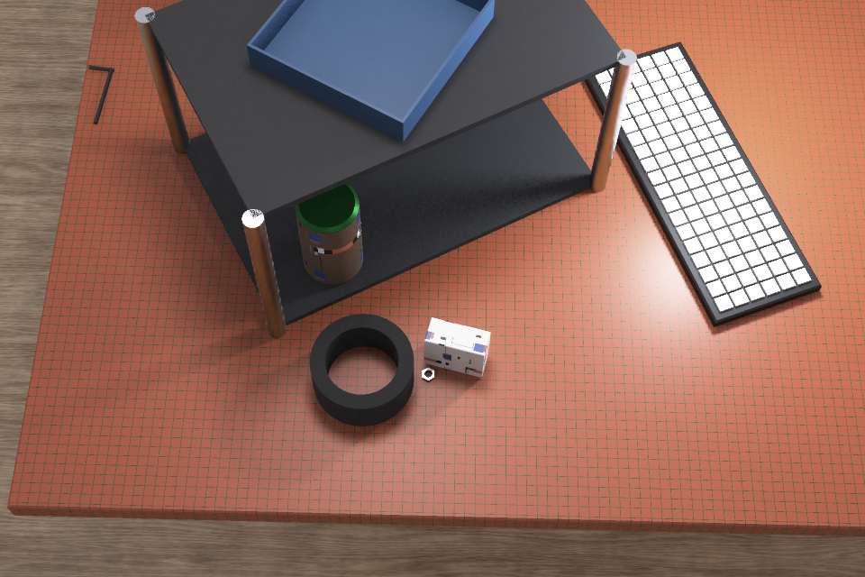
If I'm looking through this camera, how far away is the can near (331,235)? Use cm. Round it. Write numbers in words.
one hundred thirty-two centimetres
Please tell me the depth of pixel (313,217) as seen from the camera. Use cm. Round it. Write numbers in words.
one hundred thirty-two centimetres
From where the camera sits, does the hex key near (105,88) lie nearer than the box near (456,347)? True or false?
false
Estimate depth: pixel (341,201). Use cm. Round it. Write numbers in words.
one hundred thirty-three centimetres
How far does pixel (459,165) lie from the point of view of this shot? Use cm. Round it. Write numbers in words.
one hundred fifty centimetres
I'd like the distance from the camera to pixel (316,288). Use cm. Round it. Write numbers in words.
one hundred forty-two centimetres
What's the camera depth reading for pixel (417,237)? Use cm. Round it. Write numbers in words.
one hundred forty-five centimetres
